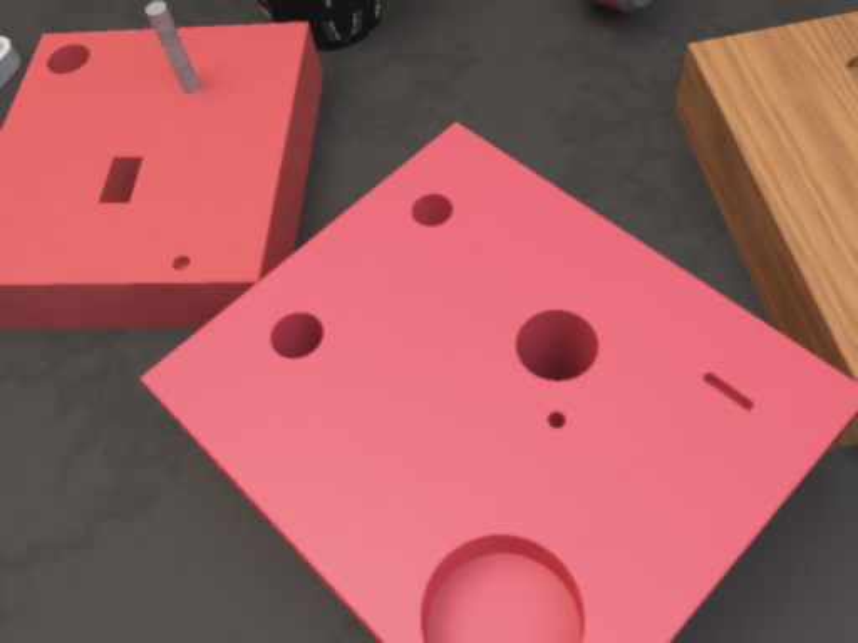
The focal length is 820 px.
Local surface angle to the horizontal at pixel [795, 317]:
90°
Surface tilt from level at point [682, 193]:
0°
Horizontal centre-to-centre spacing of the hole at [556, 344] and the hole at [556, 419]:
0.026 meters
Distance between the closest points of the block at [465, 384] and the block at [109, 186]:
0.019 meters
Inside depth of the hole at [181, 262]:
0.006 meters
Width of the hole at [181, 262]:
0.007 meters
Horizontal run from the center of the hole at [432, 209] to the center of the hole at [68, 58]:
0.222 meters
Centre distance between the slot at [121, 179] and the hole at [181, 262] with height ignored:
0.058 meters
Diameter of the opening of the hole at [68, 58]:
0.021 meters
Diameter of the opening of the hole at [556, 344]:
0.027 meters
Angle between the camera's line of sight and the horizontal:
58°
